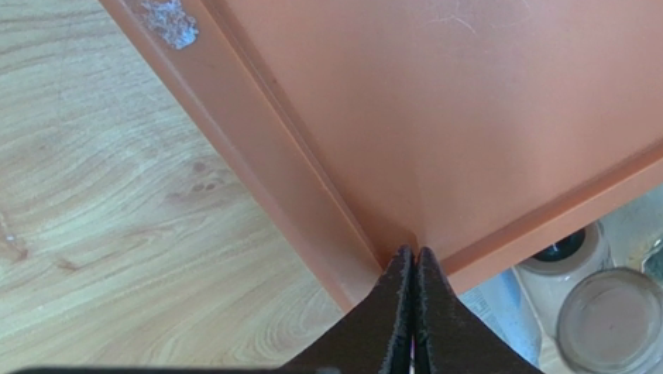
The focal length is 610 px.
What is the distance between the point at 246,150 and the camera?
123mm

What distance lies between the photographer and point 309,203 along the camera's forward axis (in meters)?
0.131

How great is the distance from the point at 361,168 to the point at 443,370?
0.063m

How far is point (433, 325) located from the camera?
9.5 cm

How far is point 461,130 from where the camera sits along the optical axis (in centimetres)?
13.3

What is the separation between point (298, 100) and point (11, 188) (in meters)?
0.202

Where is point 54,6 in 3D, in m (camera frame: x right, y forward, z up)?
(-0.104, 0.247, 0.069)

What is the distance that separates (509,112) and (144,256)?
22.0 cm

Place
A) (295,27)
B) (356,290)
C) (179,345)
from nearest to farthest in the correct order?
(295,27)
(356,290)
(179,345)

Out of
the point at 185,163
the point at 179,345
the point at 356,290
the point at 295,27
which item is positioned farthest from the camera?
the point at 179,345

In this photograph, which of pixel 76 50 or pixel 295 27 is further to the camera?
pixel 76 50

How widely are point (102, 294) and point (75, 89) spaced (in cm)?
10.3

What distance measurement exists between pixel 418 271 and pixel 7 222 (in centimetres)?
22.4

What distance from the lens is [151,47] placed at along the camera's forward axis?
0.111m

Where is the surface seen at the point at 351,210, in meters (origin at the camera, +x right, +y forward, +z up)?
(0.005, 0.137, -0.005)

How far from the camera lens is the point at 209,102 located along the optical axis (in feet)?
0.385

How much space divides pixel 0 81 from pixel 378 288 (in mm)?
206

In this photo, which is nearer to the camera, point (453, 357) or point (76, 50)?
point (453, 357)

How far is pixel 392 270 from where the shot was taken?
0.128m

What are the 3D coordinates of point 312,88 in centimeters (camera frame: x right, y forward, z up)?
(-0.3, 12.2, 2.0)

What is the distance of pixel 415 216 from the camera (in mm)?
141

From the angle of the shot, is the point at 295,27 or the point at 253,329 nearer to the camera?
the point at 295,27

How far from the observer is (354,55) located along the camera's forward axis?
12.1 cm
